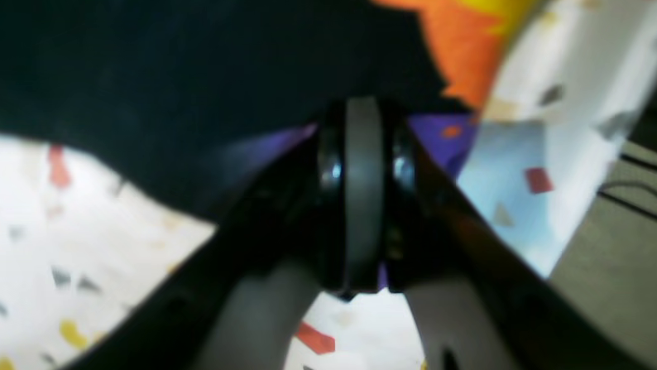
<question>does pixel (x=21, y=159) exceed 100 millimeters in distance from the camera
(yes/no)</question>
<answer>yes</answer>
<question>For pixel (x=570, y=189) and pixel (x=50, y=209), which is farther from the camera?</question>
<answer>pixel (x=50, y=209)</answer>
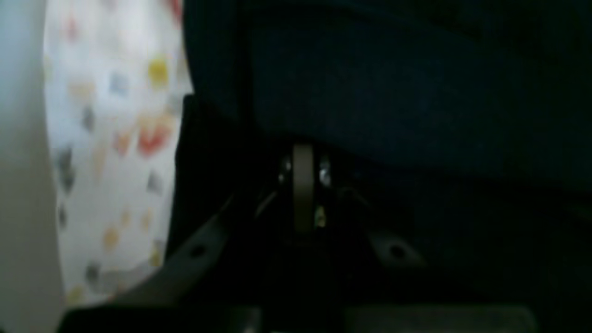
<question>does pixel (x=21, y=140) exceed 200 millimeters in distance from the camera
(yes/no)</question>
<answer>no</answer>
<question>For pixel (x=245, y=320) and pixel (x=210, y=261), which is farther from the camera?</question>
<answer>pixel (x=210, y=261)</answer>
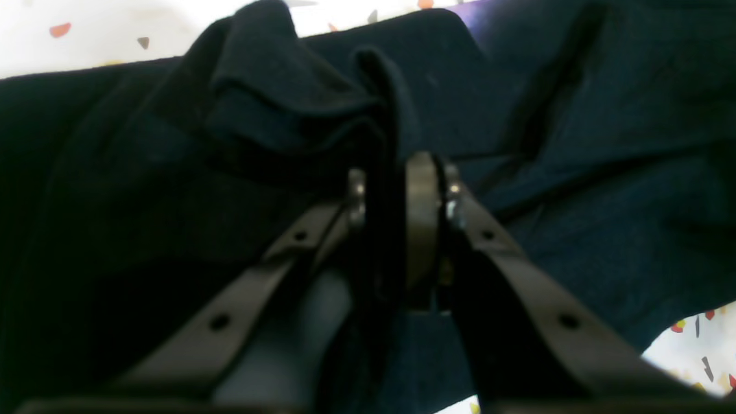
<question>does pixel (x=582, y=118) exceed 300 millimeters in distance from the camera
(yes/no)</question>
<answer>no</answer>
<question>For pixel (x=607, y=174) and pixel (x=211, y=241), which is farther from the camera?</question>
<answer>pixel (x=607, y=174)</answer>
